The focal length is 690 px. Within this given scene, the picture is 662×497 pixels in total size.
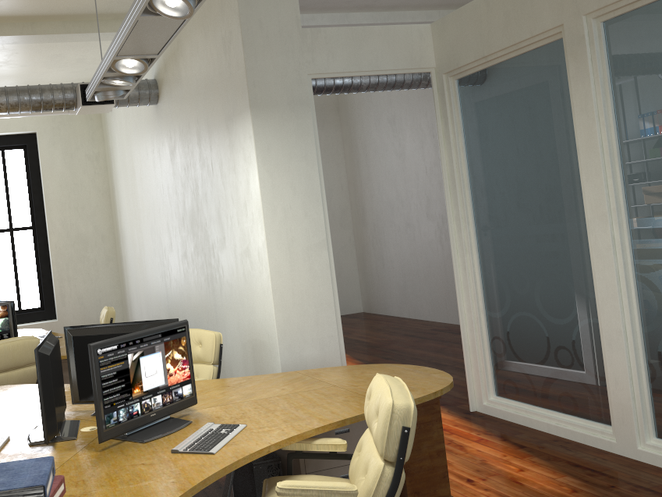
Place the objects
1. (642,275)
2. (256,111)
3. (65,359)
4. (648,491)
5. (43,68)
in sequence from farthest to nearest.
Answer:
(43,68), (65,359), (256,111), (642,275), (648,491)

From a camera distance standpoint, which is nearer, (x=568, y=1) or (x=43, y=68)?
(x=568, y=1)

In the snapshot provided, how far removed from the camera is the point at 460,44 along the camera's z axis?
240 inches

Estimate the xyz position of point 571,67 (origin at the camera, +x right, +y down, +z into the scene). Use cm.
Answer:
(159, -123, 517)

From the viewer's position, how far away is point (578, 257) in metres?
5.45

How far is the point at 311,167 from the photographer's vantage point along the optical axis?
5.83m

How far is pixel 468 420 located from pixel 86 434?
11.7 ft

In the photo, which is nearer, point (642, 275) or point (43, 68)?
point (642, 275)

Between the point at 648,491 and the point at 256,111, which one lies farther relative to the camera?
the point at 256,111

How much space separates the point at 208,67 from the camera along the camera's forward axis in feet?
20.9

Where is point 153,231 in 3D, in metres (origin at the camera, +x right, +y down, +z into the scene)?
(-2.34, -0.22, 9.04)

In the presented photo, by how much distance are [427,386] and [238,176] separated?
2550mm

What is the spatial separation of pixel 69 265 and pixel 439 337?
6.09m

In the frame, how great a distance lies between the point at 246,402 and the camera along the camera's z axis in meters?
4.23

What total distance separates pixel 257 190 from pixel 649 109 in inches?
105

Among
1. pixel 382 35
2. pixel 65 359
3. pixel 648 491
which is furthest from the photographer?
pixel 65 359

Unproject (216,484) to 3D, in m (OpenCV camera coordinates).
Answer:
(-0.81, 1.69, 4.97)

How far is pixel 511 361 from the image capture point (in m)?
6.18

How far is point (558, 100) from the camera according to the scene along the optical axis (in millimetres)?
5410

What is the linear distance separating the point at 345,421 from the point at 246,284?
102 inches

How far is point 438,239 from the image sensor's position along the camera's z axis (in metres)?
11.6

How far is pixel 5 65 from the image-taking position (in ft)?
28.4

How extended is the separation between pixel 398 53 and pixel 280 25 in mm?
1106
